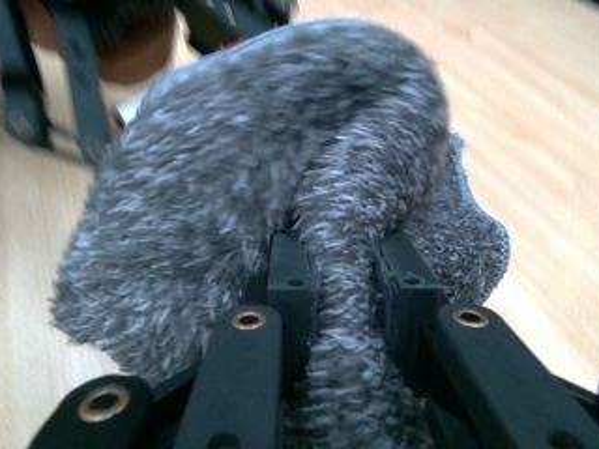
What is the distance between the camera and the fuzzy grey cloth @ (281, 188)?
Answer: 9.2 centimeters
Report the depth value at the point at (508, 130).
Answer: 29.6 centimeters
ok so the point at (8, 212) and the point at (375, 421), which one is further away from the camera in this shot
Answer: the point at (8, 212)
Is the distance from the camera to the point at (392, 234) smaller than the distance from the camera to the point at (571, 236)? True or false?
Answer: true
